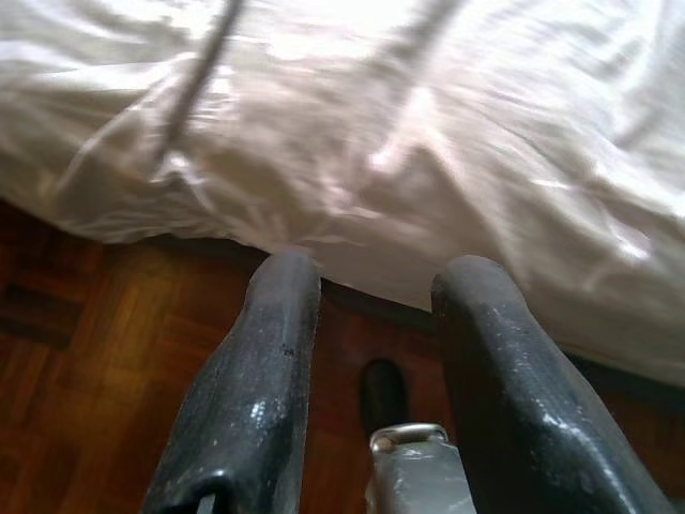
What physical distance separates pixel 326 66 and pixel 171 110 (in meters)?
0.102

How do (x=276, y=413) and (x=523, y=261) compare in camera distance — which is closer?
(x=276, y=413)

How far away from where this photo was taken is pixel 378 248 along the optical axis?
12.39 inches

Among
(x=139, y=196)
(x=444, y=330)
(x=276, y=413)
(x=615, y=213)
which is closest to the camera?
(x=276, y=413)

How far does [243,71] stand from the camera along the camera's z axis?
0.272 meters

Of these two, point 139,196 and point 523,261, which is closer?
point 523,261

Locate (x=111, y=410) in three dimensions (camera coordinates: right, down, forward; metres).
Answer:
(-0.378, 0.250, 0.692)

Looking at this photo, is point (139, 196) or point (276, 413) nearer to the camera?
point (276, 413)

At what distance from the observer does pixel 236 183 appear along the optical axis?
11.51 inches

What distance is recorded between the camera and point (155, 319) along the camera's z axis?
27.96 inches

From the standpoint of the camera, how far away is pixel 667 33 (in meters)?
0.282

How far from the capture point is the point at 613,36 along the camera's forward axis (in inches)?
11.04

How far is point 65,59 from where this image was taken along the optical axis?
0.277 meters

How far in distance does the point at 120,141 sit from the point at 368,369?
513mm

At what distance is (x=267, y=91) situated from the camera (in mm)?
271

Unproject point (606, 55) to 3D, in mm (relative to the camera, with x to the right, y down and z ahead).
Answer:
(170, -131, 278)

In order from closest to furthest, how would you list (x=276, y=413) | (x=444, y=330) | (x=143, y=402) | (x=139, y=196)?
1. (x=276, y=413)
2. (x=444, y=330)
3. (x=139, y=196)
4. (x=143, y=402)

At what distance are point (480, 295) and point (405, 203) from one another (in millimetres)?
209

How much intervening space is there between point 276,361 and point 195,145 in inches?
9.79

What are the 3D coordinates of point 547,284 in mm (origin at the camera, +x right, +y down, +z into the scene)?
(139, 20, 295)

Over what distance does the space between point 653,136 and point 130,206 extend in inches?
14.65

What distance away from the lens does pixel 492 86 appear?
27.4cm

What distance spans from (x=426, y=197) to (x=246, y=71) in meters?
0.140
